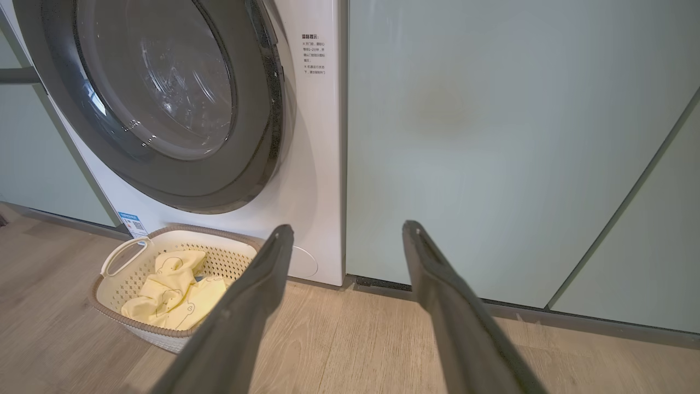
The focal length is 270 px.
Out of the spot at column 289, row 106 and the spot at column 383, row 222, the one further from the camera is the spot at column 383, row 222.
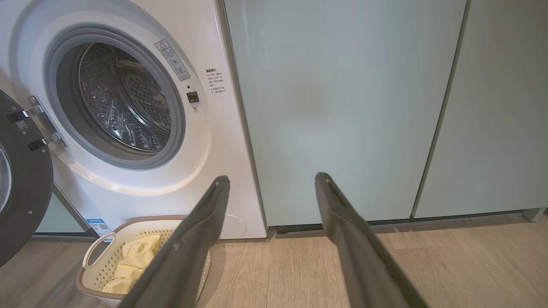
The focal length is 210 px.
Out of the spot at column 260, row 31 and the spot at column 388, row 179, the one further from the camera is the spot at column 388, row 179.
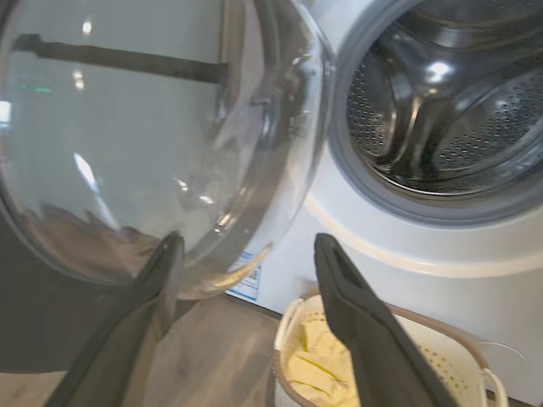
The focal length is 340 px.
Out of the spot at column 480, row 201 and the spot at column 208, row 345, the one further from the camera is the spot at column 208, row 345.
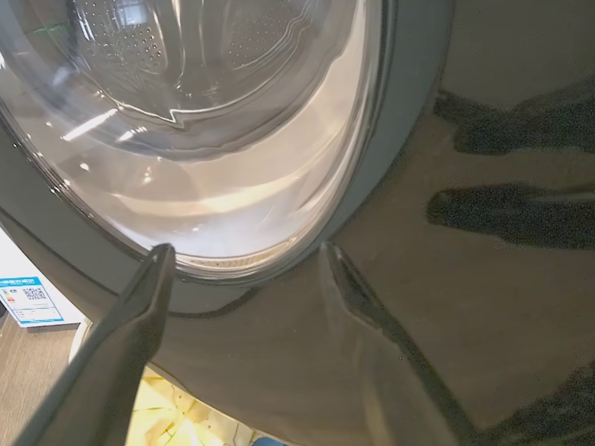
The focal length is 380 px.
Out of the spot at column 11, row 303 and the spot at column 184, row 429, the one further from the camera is the spot at column 11, row 303.
